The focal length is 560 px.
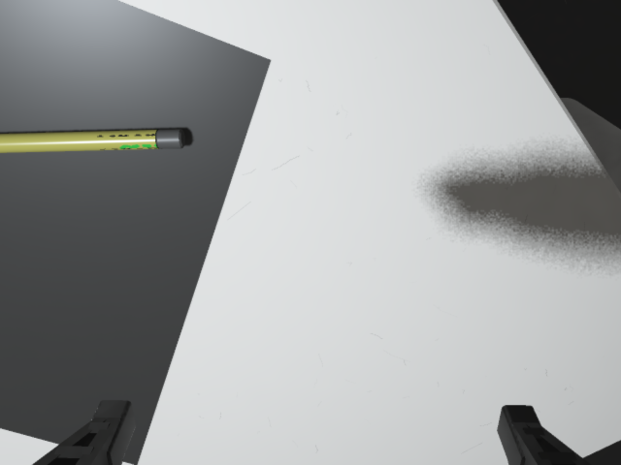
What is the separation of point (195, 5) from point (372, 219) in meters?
0.149

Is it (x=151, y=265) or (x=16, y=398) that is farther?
(x=16, y=398)

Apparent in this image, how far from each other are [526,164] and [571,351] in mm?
140

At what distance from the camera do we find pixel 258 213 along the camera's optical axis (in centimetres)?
33.1

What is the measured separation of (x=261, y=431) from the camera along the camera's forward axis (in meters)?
0.412

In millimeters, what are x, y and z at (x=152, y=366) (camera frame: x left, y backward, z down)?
(108, -387, 92)

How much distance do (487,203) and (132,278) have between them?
0.221 meters

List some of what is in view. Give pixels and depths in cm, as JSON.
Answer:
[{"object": "pen", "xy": [68, 141], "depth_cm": 30.4}]

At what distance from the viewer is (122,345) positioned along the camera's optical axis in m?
0.380

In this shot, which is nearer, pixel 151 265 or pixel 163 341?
pixel 151 265

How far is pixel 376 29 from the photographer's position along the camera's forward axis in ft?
0.923

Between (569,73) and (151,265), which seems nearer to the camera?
(151,265)

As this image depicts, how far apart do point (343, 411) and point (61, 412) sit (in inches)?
8.05

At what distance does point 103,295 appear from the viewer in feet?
1.187

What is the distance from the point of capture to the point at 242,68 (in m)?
0.293

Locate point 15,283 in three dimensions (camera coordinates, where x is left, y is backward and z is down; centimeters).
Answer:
(18.8, -36.0, 3.2)

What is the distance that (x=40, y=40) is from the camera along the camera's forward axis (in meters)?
0.290

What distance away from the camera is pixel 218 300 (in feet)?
1.183
